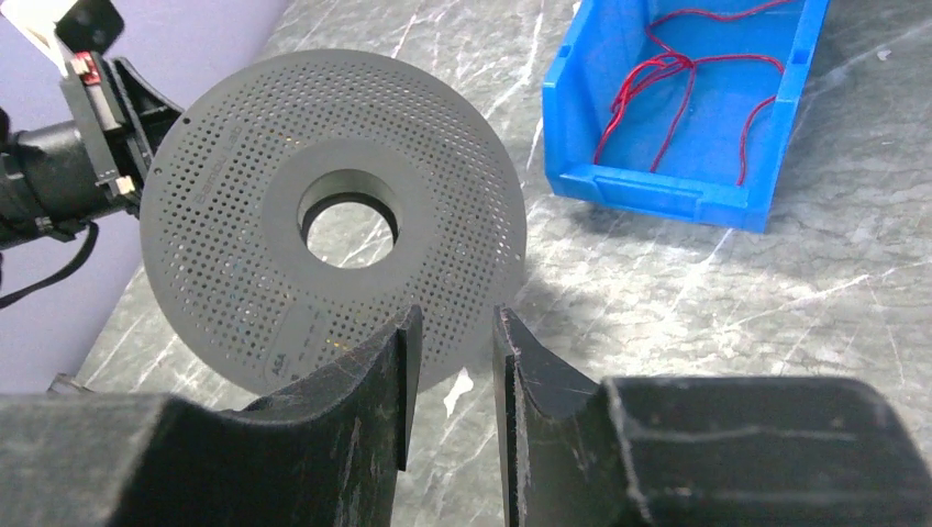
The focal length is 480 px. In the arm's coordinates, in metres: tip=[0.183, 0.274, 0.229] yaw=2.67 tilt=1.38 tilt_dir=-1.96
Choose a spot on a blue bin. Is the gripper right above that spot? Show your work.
Blue bin: pixel (690, 192)
Going straight down, the gripper lands at: (592, 427)
Gap right in the image ≈ 0.090 m
Gap up in the image ≈ 0.134 m
Image right, in the arm's axes = (cos(yaw), sin(yaw)) = (cos(2.67), sin(2.67)) = (-0.891, 0.454)
Image up, in the arm's axes = (-sin(yaw), cos(yaw)) = (-0.454, -0.891)
Move = gap right × image right + gap up × image up = 0.090 × (-0.891, 0.454) + 0.134 × (-0.454, -0.891) = (-0.141, -0.079) m
Goal = tip + move = (0.183, 0.274) + (-0.141, -0.079) = (0.042, 0.195) m
Distance to move = √((-0.141)² + (-0.079)²) = 0.162 m
Lined up (within 0.02 m)? 0.162 ≥ 0.02, so no
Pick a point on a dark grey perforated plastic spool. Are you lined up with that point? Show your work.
Dark grey perforated plastic spool: pixel (337, 118)
Going straight down, the gripper lands at: (592, 427)
Gap right in the image ≈ -0.085 m
Gap up in the image ≈ 0.138 m
Image right, in the arm's axes = (cos(yaw), sin(yaw)) = (cos(2.67), sin(2.67)) = (-0.891, 0.454)
Image up, in the arm's axes = (-sin(yaw), cos(yaw)) = (-0.454, -0.891)
Move = gap right × image right + gap up × image up = -0.085 × (-0.891, 0.454) + 0.138 × (-0.454, -0.891) = (0.013, -0.162) m
Goal = tip + move = (0.183, 0.274) + (0.013, -0.162) = (0.196, 0.112) m
Distance to move = √(0.013² + (-0.162)²) = 0.163 m
Lined up (within 0.02 m)? 0.163 ≥ 0.02, so no
